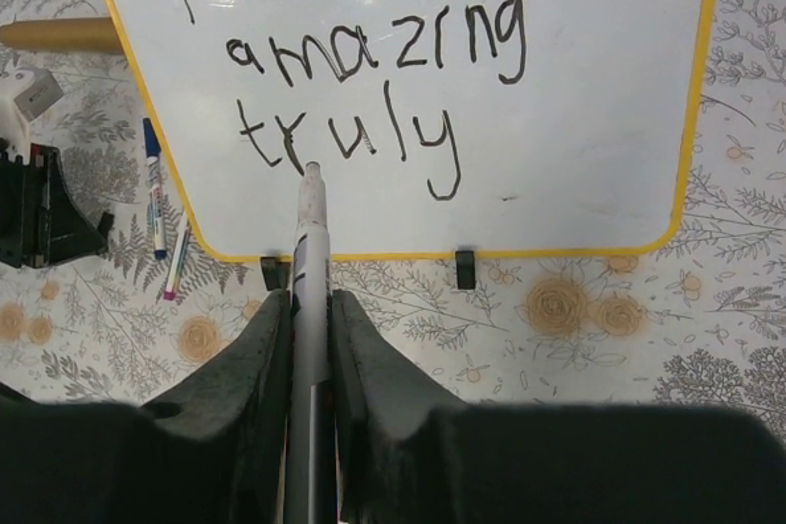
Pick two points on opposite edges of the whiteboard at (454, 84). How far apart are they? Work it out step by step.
Actual size ≈ 34.8 cm
Edge pixels: (139, 84), (699, 84)
Size in the image = 699 − 139 = 560 px
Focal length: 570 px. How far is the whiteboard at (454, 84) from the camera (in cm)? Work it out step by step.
Depth = focal length × actual size ÷ size in the image = 570 × 34.8 ÷ 560 = 35.4 cm
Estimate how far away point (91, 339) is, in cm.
53.1
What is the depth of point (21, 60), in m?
0.644
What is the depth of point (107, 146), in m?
0.575
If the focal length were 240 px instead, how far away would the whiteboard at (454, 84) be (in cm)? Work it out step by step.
Depth = focal length × actual size ÷ size in the image = 240 × 34.8 ÷ 560 = 14.9 cm
